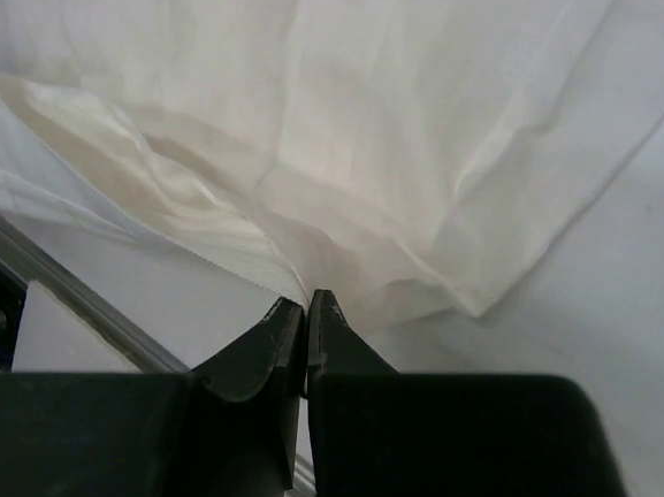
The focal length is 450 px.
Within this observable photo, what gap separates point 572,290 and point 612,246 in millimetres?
27

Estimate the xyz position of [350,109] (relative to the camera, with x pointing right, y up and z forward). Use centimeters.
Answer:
(1.0, 7.8, 25.4)

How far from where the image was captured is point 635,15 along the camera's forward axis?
0.196 metres

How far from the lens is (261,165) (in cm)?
28.0

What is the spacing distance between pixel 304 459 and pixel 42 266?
11.87 inches

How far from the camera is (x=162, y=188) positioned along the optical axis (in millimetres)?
261

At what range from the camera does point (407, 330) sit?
25.4 cm

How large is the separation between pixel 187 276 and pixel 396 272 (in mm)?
171

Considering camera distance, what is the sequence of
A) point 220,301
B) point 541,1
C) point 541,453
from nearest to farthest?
1. point 541,453
2. point 541,1
3. point 220,301

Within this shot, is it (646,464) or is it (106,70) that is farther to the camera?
(106,70)

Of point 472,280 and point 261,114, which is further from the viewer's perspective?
point 261,114

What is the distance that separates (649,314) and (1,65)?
515 mm

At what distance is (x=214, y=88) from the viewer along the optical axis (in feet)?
0.968

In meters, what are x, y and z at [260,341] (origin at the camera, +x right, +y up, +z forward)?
(-0.016, -0.020, 0.098)

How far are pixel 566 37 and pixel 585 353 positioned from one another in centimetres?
15.1

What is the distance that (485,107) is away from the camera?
0.730ft

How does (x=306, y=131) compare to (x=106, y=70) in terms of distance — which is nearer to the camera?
(x=306, y=131)

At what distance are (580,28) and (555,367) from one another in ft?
0.533

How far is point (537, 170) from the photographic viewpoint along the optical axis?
21.8 cm

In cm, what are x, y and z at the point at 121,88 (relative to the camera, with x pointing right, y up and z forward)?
(-15.7, 12.0, 33.3)

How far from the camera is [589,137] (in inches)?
8.23

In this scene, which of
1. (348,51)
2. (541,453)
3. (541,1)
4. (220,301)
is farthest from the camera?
(220,301)

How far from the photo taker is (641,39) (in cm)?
19.7
